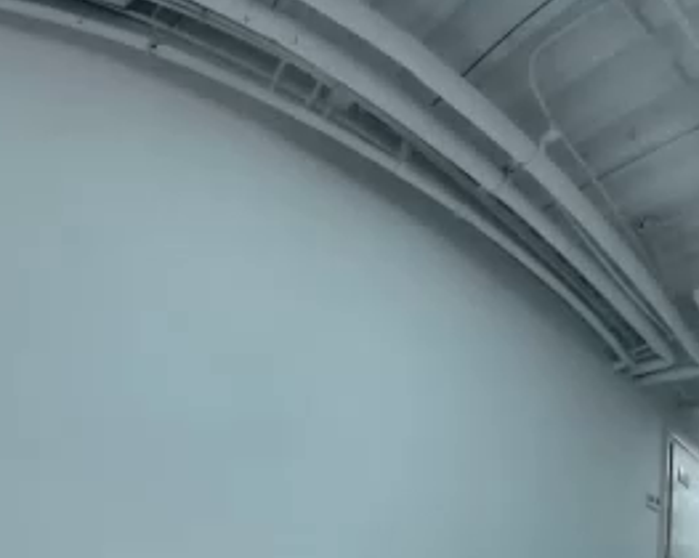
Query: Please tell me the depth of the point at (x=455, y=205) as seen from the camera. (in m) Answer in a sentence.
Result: The point at (x=455, y=205) sits 1.57 metres from the camera.
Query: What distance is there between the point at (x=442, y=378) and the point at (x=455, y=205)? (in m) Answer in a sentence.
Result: As the crow flies, the point at (x=442, y=378) to the point at (x=455, y=205) is 0.66 metres.
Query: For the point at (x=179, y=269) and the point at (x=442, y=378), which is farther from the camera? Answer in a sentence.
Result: Checking the point at (x=179, y=269) against the point at (x=442, y=378), the farther from the camera turns out to be the point at (x=442, y=378).
